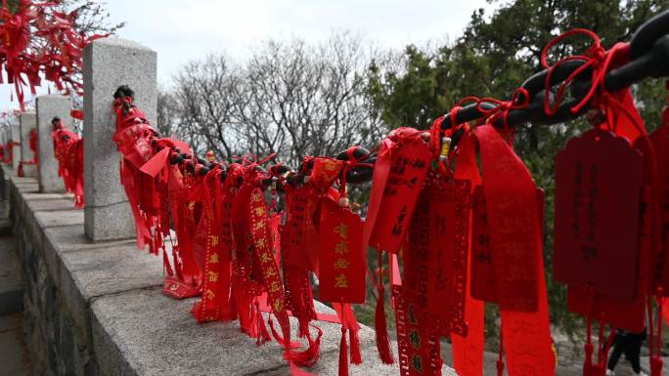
Q1. Planning a pinch grasp on the stone pillar at <103, 126>: how wide is it?
(1) 20 cm (2) 111 cm (3) 35 cm (4) 63 cm
A1. 1

Q2. Do you think the red wishing tag at <511, 222> or the stone pillar at <103, 126> is closer to the camera?
(1) the red wishing tag (2) the stone pillar
A2. 1

Q3. Please tell me how long the red tassel at <382, 330> is.
(1) 11 cm (2) 8 cm
A3. 1

Q4. Please estimate the real-world length of the stone pillar at <103, 126>, taking its longest visible dimension.
(1) 57 cm (2) 30 cm
A4. 1

Q5. I want the one farther from the camera, the red tassel at <382, 330> or the bundle of red ribbon at <69, 159>.
(1) the bundle of red ribbon (2) the red tassel
A5. 1

Q6. Looking at the picture, what's the actual width of the red wishing tag at <511, 222>?
(1) 11 cm (2) 6 cm
A6. 2

